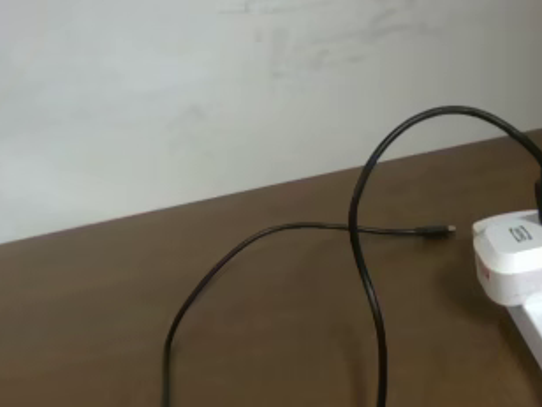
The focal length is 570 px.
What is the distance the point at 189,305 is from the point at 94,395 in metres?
0.105

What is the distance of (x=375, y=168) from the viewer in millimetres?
619

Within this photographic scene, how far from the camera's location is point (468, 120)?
0.611 meters

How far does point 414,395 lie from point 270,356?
0.102 m

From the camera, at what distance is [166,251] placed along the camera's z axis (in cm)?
55.2

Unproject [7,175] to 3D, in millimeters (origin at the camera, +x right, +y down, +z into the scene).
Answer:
(-289, -30, 628)

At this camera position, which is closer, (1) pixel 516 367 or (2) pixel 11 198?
(1) pixel 516 367

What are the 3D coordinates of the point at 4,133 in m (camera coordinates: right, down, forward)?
(-0.283, -0.074, 0.609)

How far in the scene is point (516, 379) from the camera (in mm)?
316

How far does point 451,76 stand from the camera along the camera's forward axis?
59.0 cm

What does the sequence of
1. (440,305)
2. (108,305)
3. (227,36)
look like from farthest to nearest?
(227,36)
(108,305)
(440,305)

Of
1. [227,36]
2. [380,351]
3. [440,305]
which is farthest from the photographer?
[227,36]

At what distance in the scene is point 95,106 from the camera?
23.58 inches

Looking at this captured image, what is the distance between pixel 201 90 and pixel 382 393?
1.228ft

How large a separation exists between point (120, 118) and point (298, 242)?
238mm

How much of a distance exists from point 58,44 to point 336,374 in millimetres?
425

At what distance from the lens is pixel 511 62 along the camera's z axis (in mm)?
584

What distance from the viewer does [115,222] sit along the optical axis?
0.642m

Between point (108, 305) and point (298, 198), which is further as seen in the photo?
point (298, 198)

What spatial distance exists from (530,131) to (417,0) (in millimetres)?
185

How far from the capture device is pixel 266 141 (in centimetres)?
61.6

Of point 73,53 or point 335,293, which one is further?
point 73,53

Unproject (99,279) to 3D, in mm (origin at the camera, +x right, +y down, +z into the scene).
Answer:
(-162, 72, 534)
